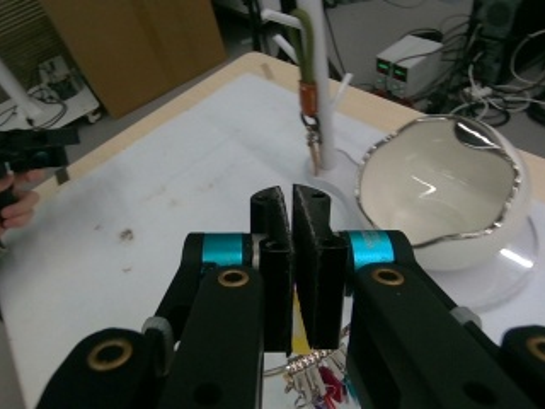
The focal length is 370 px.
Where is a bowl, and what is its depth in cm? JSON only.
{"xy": [440, 191], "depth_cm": 36.2}
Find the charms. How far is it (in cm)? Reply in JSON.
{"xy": [314, 380], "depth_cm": 30.5}
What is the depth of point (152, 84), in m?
1.986
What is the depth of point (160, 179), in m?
0.534
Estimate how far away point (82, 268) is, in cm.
45.9
